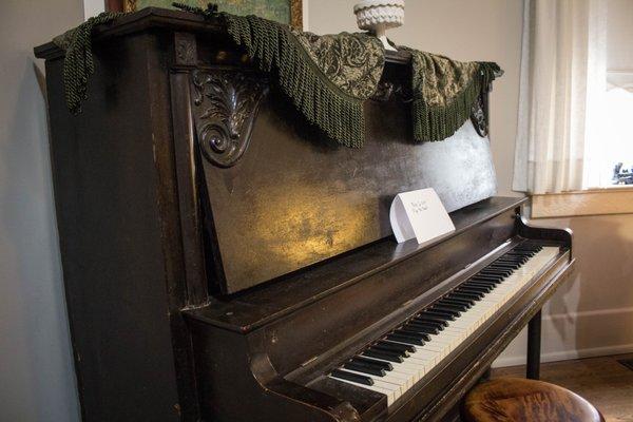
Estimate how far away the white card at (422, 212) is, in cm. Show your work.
Endpoints: (389, 221), (452, 221)
Physical size ≈ 19.0 cm
Apparent size = 452 - 389 = 63 px
Focal length ≈ 490 px
Distance from the camera = focal length * physical size / apparent size = 490 * 19.0 / 63 = 147.8 cm
